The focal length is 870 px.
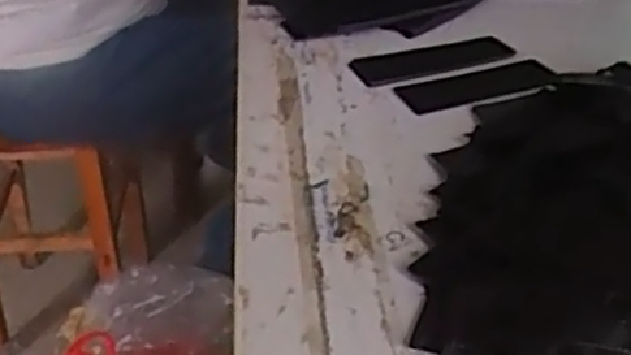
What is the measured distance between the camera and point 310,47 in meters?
0.829

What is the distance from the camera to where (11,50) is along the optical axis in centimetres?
115.4

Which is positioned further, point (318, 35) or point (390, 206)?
point (318, 35)

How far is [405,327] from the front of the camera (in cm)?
50.5

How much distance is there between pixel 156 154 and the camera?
1.741 meters

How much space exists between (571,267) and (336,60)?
1.262ft

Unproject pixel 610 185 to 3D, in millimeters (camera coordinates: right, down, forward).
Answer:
(187, 5, 541)

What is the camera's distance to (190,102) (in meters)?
1.386

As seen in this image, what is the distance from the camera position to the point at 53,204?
1.808m

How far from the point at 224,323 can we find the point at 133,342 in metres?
0.154

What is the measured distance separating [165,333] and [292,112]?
0.671 m

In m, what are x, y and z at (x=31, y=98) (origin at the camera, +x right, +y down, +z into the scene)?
(-0.502, -0.141, 1.562)

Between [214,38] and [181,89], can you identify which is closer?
[214,38]

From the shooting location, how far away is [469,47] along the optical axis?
824mm

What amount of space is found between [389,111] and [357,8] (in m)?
0.149

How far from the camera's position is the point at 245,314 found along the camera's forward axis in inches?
20.10

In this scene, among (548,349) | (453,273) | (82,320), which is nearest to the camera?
(548,349)

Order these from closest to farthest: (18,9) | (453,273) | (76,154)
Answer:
(453,273), (18,9), (76,154)

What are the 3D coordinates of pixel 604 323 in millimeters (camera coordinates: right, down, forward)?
(151, 76, 447)

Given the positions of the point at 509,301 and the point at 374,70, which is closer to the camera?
the point at 509,301

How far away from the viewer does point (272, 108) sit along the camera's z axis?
2.383ft

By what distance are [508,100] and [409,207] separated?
0.171 m

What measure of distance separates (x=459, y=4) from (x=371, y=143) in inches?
10.29
